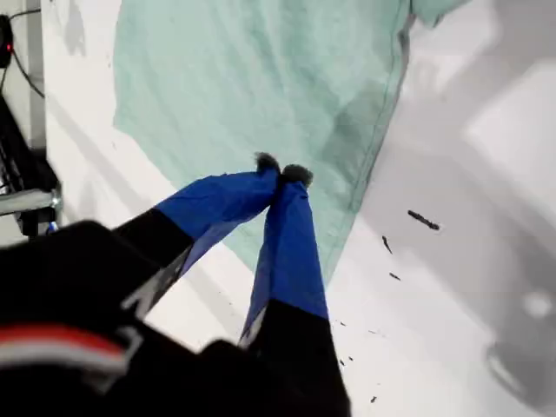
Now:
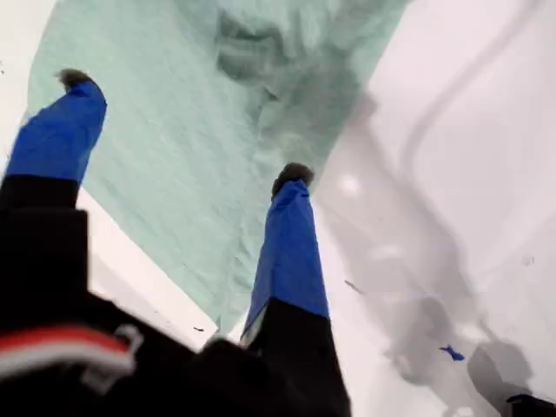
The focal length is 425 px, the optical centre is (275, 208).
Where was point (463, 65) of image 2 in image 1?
out of view
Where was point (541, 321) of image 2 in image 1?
out of view
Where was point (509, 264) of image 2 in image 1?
out of view
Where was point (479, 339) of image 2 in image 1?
out of view
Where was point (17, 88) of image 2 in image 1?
[109, 82]
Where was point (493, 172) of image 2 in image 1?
out of view
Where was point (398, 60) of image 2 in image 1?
out of view
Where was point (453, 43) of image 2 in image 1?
out of view
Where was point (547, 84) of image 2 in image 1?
out of view
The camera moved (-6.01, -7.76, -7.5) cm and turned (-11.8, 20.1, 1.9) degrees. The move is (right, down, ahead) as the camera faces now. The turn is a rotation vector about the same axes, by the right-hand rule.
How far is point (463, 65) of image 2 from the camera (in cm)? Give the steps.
Match in image 1: out of view, so can't triangulate
Depth by eye: about 19.8 cm
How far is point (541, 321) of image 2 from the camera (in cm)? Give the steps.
Match in image 1: out of view, so can't triangulate
Depth by eye: about 22.0 cm
